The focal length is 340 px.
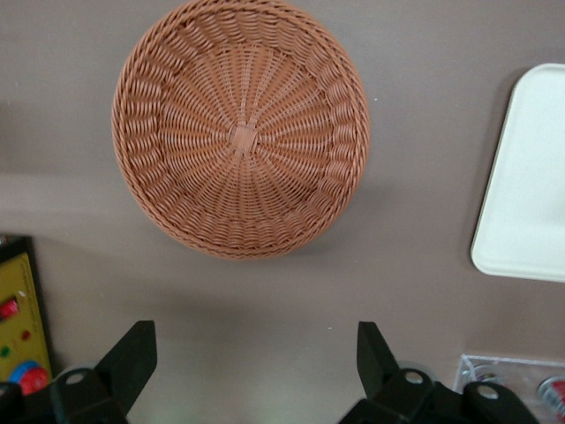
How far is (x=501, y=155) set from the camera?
0.423 meters

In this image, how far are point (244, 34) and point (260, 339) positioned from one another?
417 mm

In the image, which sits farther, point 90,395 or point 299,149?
point 299,149

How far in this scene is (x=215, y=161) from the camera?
43.5 centimetres

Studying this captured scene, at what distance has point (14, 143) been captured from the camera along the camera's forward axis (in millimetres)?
457

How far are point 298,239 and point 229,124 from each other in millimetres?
166

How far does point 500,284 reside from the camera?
0.476 metres

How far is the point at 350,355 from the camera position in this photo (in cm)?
52.3

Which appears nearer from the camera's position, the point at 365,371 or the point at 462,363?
the point at 365,371

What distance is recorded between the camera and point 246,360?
0.537 m

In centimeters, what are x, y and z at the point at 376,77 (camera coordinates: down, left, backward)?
(-16.7, -11.0, -40.8)

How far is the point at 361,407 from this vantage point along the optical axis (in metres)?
0.084

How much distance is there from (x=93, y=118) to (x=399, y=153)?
0.397 meters

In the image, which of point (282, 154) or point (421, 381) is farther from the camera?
point (282, 154)

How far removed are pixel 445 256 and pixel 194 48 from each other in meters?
0.415

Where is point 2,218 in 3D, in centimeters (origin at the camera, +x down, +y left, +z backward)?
(0.3, 40.6, -48.9)

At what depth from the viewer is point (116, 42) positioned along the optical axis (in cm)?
41.4

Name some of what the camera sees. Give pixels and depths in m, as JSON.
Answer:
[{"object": "basket", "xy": [240, 139], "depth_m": 0.425}, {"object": "tray", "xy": [525, 177], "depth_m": 0.430}]
